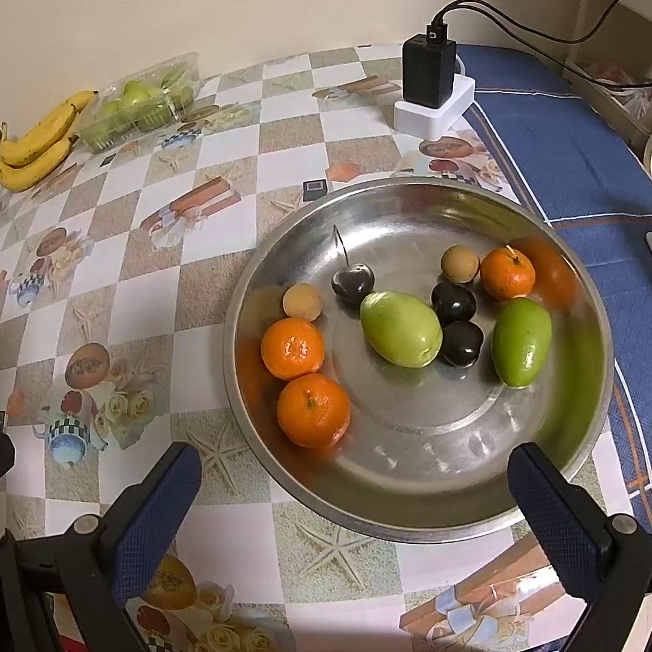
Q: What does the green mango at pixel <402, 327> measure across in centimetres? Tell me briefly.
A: Looks like 4.4 centimetres.
